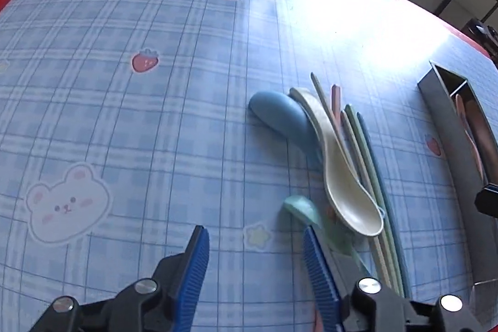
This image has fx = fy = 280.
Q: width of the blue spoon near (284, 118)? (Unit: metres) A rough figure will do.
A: 0.03 metres
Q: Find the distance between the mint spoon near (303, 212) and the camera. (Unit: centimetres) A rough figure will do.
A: 19 centimetres
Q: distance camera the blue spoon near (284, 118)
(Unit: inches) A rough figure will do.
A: 9 inches
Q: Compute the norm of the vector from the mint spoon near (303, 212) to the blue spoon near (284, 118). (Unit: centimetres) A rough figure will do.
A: 8 centimetres
